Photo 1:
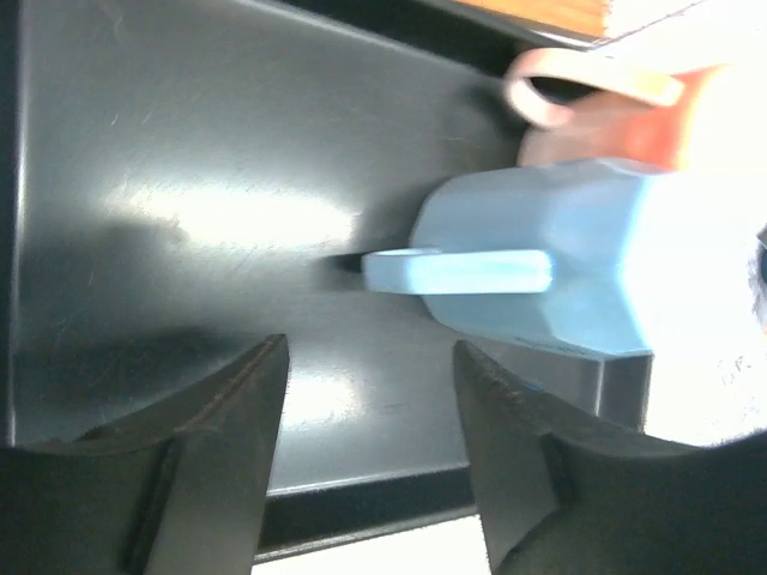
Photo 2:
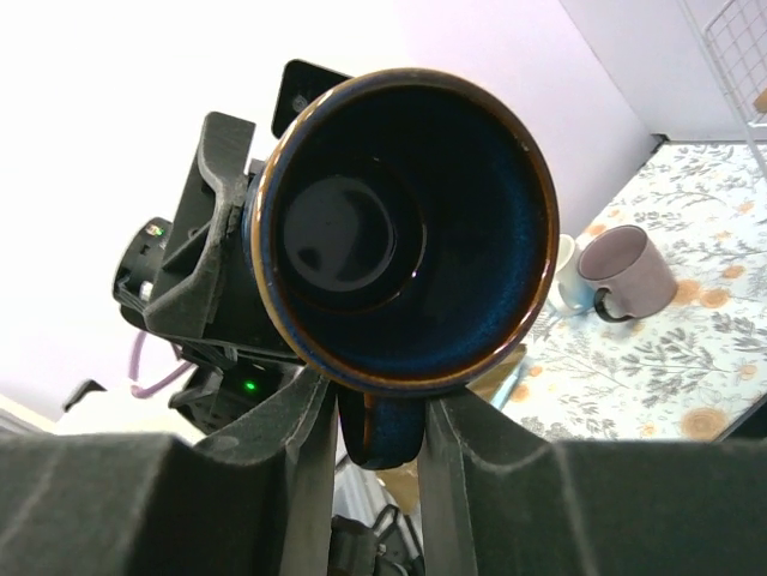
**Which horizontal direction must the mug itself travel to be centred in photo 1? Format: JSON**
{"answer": "left"}

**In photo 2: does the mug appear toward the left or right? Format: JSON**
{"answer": "right"}

